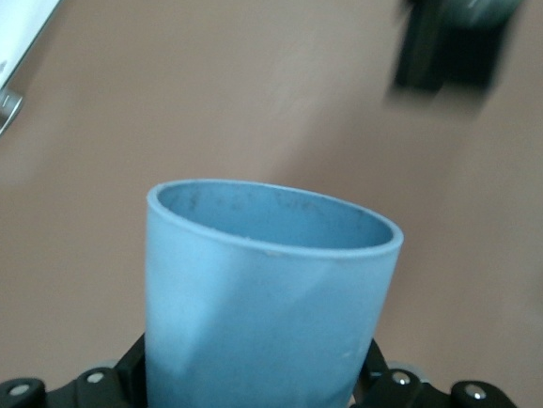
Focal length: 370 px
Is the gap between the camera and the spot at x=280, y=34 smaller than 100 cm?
Yes
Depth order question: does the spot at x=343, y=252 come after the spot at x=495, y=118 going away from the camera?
No
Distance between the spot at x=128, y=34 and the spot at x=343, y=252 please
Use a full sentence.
The distance separating the spot at x=128, y=34 and the spot at x=343, y=252 is roughly 63.2 cm.
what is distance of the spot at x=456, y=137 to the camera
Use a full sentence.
The distance from the camera to the spot at x=456, y=137 comes out to 59.2 cm.
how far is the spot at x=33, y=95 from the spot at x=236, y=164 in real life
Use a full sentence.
The distance separating the spot at x=236, y=164 and the spot at x=33, y=95 is roughly 33.3 cm.
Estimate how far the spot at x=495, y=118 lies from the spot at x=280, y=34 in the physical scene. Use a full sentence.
The direct distance between the spot at x=280, y=34 and the spot at x=495, y=118 works out to 38.6 cm.
